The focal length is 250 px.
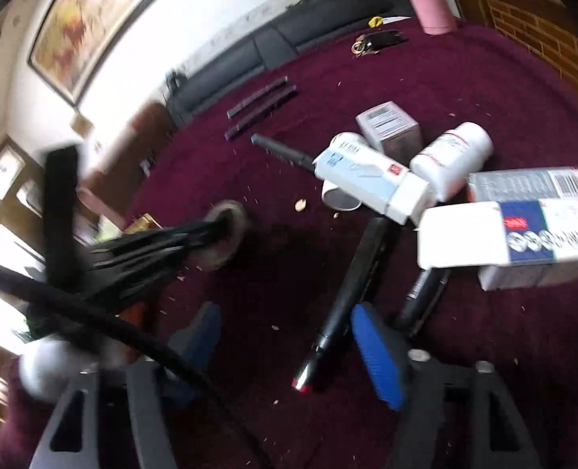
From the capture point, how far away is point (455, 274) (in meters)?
0.12

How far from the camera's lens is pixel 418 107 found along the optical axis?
0.674ft

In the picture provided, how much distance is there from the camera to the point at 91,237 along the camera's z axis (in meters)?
2.45

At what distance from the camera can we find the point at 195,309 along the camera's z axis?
226 millimetres

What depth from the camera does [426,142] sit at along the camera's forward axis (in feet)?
0.59

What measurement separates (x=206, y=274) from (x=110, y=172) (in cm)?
139.0

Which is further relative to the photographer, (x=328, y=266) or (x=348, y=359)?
(x=328, y=266)

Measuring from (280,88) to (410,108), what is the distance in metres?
0.29

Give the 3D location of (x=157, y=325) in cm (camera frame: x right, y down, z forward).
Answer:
(-15.5, 10.6, 24.7)

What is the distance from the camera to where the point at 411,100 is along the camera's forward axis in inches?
8.49

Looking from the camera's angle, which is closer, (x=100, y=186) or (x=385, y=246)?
(x=385, y=246)

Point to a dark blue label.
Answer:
[508,237]

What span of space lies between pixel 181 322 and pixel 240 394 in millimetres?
110

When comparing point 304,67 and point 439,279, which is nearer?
point 439,279

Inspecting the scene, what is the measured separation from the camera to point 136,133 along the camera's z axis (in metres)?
1.33

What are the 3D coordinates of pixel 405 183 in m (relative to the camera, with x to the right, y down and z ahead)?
(0.071, -0.032, 0.135)

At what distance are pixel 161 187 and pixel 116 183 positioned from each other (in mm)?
1029

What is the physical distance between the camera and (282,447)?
11.5cm
